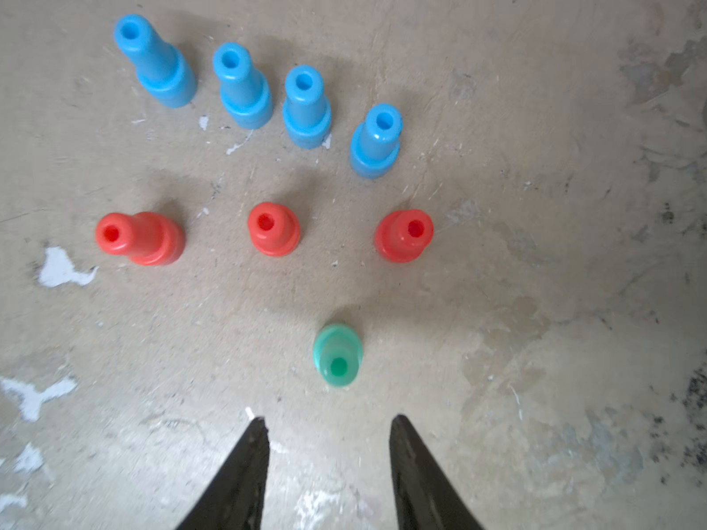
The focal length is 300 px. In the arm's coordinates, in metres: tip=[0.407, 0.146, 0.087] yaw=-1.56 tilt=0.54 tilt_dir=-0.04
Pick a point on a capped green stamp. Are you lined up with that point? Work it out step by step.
Capped green stamp: at (336, 355)
Where the gripper would land: (325, 371)
Error right in the picture ≈ 0.004 m
Error up in the picture ≈ 0.016 m
Picture right, in the arm's axes = (cos(yaw), sin(yaw)) = (cos(-1.56), sin(-1.56)) = (0.011, -1.000)
Picture up, in the arm's axes = (-sin(yaw), cos(yaw)) = (1.000, 0.011)
Move = error right · picture right + error up · picture up = 0.004 · (0.011, -1.000) + 0.016 · (1.000, 0.011) = (0.016, -0.004) m
Goal = tip + move = (0.407, 0.146) + (0.016, -0.004) = (0.423, 0.142) m
Length of the move = √(0.016² + (-0.004)²) = 0.016 m
Lined up (within 0.02 m)? 0.016 < 0.02, so yes
